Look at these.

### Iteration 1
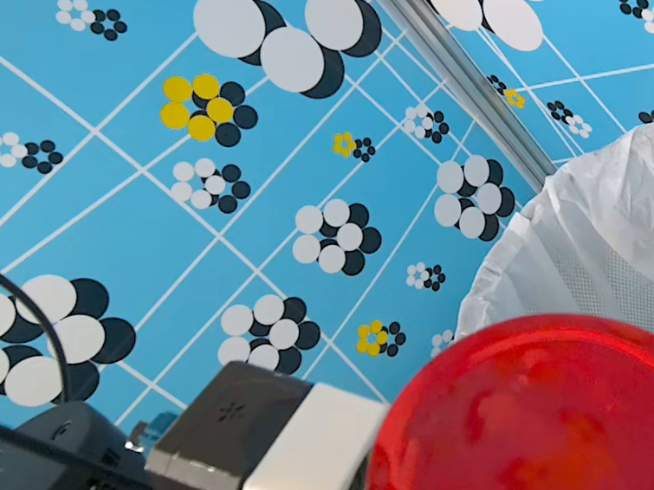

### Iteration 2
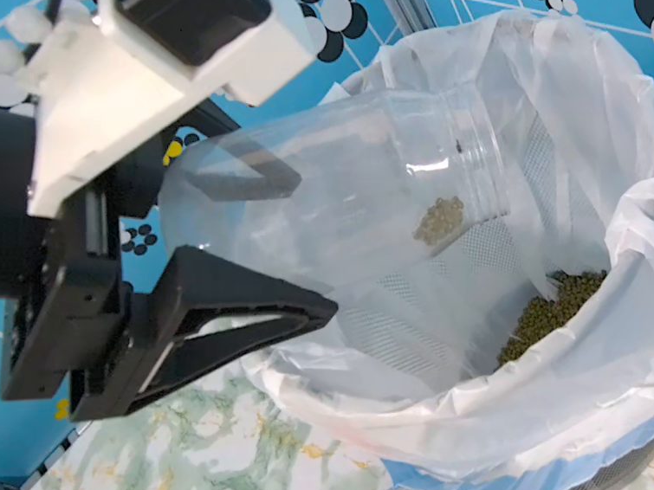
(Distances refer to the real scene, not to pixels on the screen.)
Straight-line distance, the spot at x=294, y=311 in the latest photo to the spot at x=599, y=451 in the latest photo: 154 millimeters.
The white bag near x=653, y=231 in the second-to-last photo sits 409 millimeters from the camera.
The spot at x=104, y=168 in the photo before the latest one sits 733 millimeters from the camera.
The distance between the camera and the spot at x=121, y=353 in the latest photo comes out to 247 millimeters.
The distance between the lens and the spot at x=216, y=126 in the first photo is 759 millimeters.
